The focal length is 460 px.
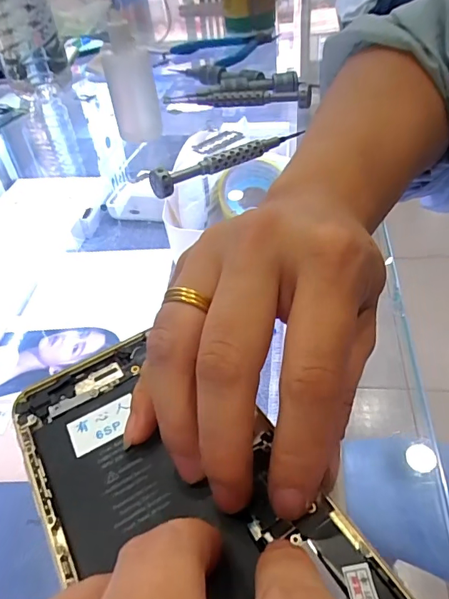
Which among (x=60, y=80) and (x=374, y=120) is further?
(x=60, y=80)

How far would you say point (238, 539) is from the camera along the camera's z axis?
132 millimetres

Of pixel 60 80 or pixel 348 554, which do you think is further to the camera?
pixel 60 80

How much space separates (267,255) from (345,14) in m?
2.264

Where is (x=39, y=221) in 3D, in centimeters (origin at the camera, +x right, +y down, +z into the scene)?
(-29.8, -12.7, 73.6)

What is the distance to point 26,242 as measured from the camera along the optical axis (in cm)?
66.5

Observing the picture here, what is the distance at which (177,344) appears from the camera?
137 millimetres

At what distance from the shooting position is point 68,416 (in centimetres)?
16.9

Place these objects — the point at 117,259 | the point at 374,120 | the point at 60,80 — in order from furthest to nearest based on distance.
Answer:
1. the point at 117,259
2. the point at 60,80
3. the point at 374,120

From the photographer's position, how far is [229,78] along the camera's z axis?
0.402 m

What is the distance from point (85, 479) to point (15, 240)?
602 millimetres

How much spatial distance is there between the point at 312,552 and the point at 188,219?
0.533m

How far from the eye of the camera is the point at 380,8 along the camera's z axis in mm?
2033

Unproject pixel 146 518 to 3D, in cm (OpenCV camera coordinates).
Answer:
(-2.4, 6.6, 13.8)

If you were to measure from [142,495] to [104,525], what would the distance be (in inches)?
0.54

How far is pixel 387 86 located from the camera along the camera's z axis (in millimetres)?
259

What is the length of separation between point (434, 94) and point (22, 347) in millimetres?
469

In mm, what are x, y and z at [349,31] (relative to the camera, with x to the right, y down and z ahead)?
(77, -166, 283)

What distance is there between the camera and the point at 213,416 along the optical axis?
0.125m

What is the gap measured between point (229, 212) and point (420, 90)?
344 millimetres

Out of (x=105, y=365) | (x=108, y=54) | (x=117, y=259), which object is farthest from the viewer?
(x=117, y=259)

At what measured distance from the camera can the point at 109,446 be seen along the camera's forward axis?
0.159m

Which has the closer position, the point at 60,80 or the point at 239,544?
the point at 239,544
